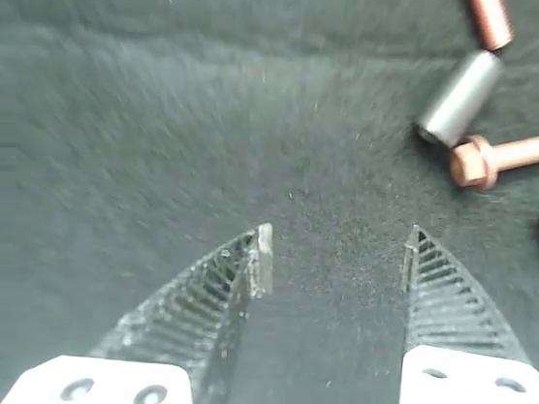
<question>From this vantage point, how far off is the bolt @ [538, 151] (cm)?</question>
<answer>roughly 15.4 cm</answer>
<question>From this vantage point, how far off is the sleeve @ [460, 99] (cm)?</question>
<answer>roughly 14.7 cm</answer>
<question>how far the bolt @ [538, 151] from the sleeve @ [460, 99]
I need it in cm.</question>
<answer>roughly 3.5 cm</answer>
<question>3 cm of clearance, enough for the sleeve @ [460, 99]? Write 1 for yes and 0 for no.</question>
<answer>1</answer>
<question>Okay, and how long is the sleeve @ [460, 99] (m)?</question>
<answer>roughly 0.035 m</answer>
